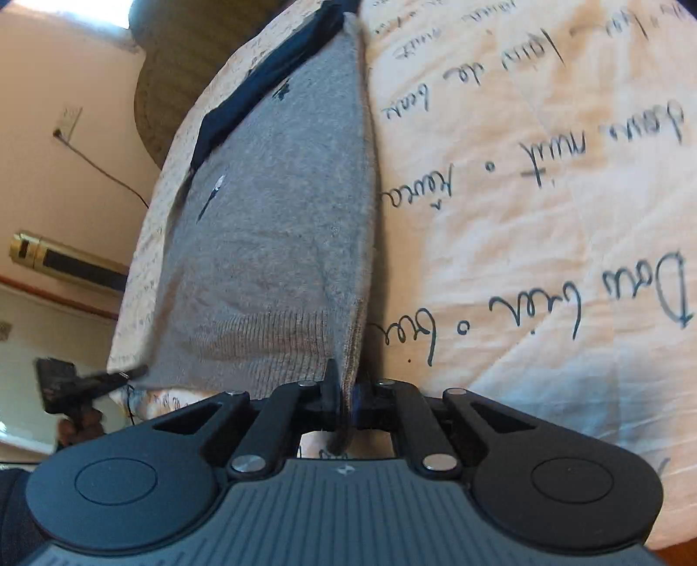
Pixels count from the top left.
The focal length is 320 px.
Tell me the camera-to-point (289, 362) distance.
7 inches
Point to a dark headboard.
(166, 96)
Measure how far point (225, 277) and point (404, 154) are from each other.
7 inches
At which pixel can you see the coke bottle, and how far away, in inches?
not in this picture
